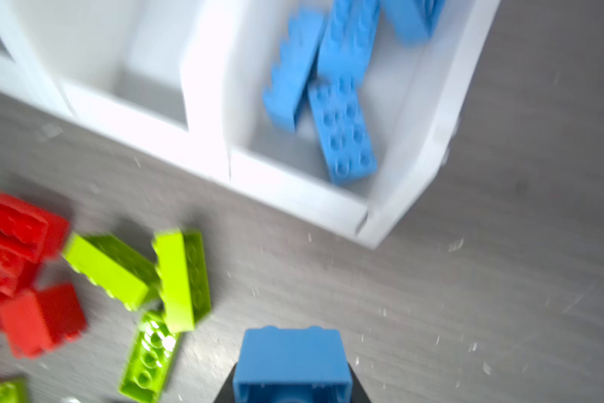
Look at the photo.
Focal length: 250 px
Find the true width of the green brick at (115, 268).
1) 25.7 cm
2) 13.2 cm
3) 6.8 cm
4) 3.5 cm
4
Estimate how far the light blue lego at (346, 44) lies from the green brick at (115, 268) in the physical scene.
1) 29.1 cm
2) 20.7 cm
2
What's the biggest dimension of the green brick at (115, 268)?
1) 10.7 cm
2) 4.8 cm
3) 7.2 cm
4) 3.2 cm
3
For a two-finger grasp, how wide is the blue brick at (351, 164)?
3.1 cm
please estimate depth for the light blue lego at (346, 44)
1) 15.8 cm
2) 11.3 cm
1
